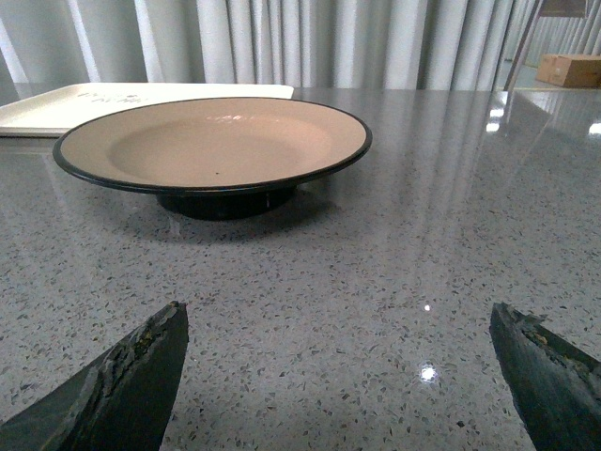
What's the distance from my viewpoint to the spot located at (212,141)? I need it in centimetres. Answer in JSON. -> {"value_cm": 34.0}
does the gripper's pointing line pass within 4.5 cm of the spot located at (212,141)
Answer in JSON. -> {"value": false}
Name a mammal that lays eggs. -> The platypus is a mammal that lays eggs.
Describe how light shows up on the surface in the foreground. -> Small bright spots of light reflect off the glossy surface.
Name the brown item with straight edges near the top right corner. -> a cardboard box
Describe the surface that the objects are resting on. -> a shiny grey speckled surface
